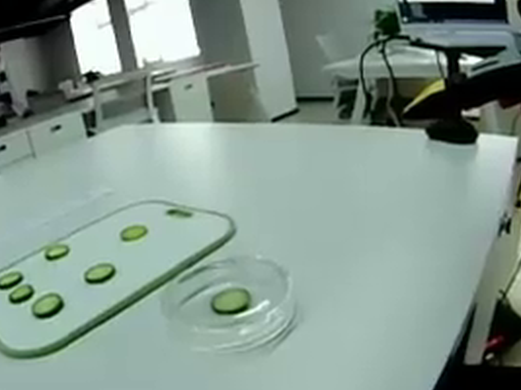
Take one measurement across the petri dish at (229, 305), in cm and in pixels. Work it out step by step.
True size ≈ 10.5 cm
Edge pixels: (168, 318), (290, 293)
Size in the image = sqrt((290 - 168)^2 + (318 - 293)^2) = 125 px
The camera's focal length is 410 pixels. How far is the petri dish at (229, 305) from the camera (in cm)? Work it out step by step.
Distance = focal length * true size / size in the image = 410 * 10.5 / 125 = 34.4 cm
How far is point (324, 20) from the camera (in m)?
4.61
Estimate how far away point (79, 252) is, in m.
0.49
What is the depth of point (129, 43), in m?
5.88
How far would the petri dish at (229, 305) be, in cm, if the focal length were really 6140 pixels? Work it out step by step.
Distance = focal length * true size / size in the image = 6140 * 10.5 / 125 = 515.8 cm
